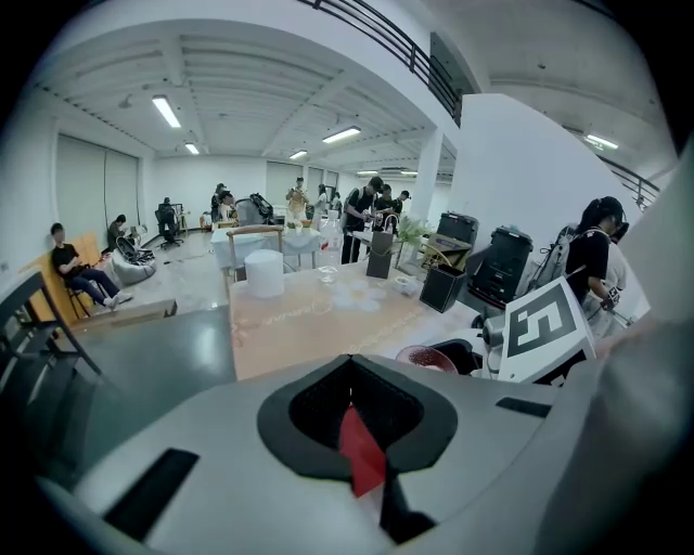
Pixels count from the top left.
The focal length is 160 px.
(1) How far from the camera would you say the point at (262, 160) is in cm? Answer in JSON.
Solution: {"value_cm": 423}
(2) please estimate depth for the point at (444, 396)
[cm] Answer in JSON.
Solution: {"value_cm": 5}
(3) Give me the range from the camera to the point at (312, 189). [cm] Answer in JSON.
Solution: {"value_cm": 503}
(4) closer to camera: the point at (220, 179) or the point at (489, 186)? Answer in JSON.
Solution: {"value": "point at (489, 186)"}
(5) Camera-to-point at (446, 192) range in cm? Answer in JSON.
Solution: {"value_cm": 366}
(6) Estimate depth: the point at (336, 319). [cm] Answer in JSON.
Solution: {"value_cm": 37}
